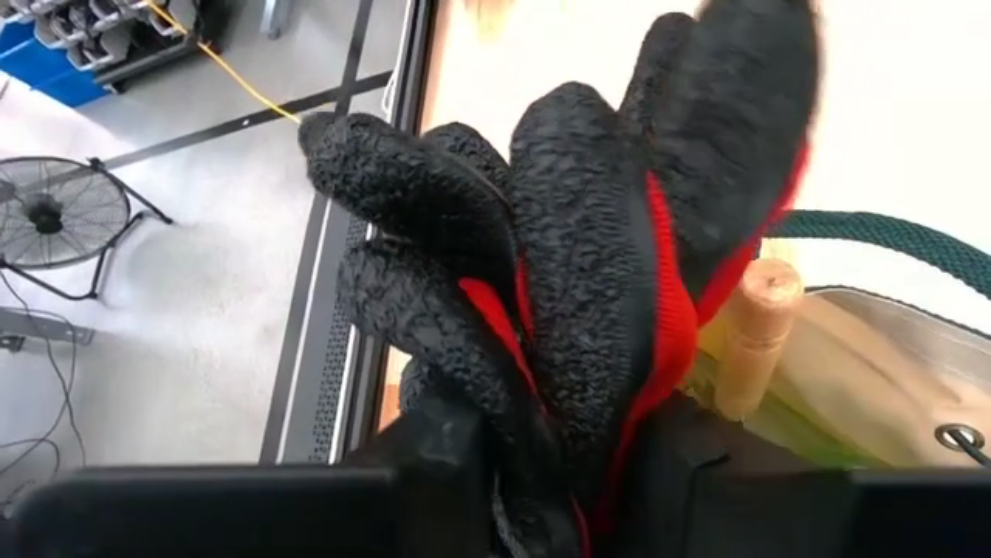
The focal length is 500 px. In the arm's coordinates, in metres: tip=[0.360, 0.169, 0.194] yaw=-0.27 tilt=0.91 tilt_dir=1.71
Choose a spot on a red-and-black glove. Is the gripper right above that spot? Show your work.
Red-and-black glove: at (596, 264)
Where the gripper would land: (545, 370)
Offset right in the picture: about 0.023 m
Offset up in the picture: about 0.004 m
Picture right, in the arm's axes = (cos(yaw), sin(yaw)) = (cos(-0.27), sin(-0.27)) = (0.964, -0.267)
Picture up, in the arm's axes = (-sin(yaw), cos(yaw)) = (0.267, 0.964)
Move = offset right * picture right + offset up * picture up = 0.023 * (0.964, -0.267) + 0.004 * (0.267, 0.964) = (0.023, -0.002) m
Goal = tip + move = (0.360, 0.169) + (0.023, -0.002) = (0.383, 0.167) m
Distance to move = sqrt(0.023^2 + (-0.002)^2) = 0.023 m
Lined up (within 0.02 m)? 0.023 >= 0.02, so no
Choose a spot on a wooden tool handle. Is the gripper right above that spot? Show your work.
Wooden tool handle: at (753, 334)
Where the gripper would land: (545, 370)
Offset right in the picture: about 0.043 m
Offset up in the picture: about 0.017 m
Picture right, in the arm's axes = (cos(yaw), sin(yaw)) = (cos(-0.27), sin(-0.27)) = (0.964, -0.267)
Picture up, in the arm's axes = (-sin(yaw), cos(yaw)) = (0.267, 0.964)
Move = offset right * picture right + offset up * picture up = 0.043 * (0.964, -0.267) + 0.017 * (0.267, 0.964) = (0.046, 0.005) m
Goal = tip + move = (0.360, 0.169) + (0.046, 0.005) = (0.406, 0.174) m
Distance to move = sqrt(0.046^2 + 0.005^2) = 0.046 m
Lined up (within 0.02 m)? 0.046 >= 0.02, so no
